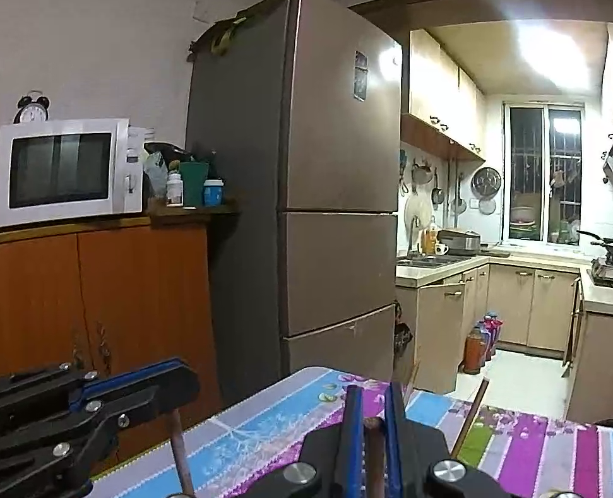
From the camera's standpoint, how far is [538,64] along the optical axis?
2289mm

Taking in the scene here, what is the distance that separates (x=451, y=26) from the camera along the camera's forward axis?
2.038 meters

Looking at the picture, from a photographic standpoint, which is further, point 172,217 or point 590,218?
point 590,218

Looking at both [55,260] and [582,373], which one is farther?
[582,373]

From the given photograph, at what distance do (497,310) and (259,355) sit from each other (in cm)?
243.6

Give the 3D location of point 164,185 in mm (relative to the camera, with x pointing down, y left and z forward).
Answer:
(-188, 406, 1044)

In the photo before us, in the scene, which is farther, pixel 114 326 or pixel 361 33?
pixel 361 33

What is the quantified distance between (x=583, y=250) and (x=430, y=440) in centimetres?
364.2

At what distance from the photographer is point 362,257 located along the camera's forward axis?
4.154 ft

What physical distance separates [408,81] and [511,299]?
1.933 meters

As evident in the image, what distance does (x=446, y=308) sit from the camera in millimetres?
1938

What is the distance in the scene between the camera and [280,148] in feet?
3.411

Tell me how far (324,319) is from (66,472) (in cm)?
107.3

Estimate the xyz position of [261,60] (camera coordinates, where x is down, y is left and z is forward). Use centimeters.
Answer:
(-58.5, 16.0, 110.2)

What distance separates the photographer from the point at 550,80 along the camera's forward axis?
2.511m

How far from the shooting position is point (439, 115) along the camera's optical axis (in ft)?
7.501

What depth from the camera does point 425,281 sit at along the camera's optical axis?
1880 mm

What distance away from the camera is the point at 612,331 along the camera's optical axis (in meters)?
1.203

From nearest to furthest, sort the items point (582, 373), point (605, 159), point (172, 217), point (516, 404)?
point (172, 217) < point (582, 373) < point (516, 404) < point (605, 159)

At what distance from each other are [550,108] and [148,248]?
138.24 inches

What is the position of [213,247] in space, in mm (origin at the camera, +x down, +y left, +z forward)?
(-10, 319, 1298)

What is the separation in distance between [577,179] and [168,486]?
3.704 m

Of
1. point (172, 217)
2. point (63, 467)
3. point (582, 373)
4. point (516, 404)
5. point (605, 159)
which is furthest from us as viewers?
point (605, 159)
